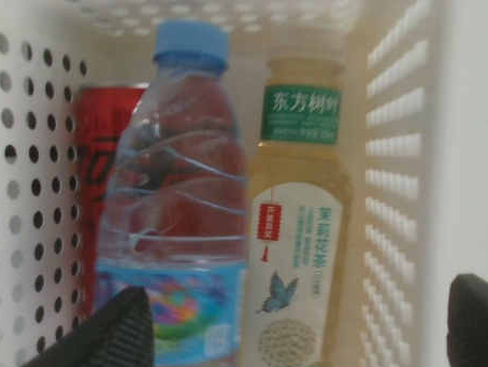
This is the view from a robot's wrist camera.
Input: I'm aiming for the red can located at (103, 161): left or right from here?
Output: Left, as far as I can tell.
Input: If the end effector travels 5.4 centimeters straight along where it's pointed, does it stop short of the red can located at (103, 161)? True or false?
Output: true
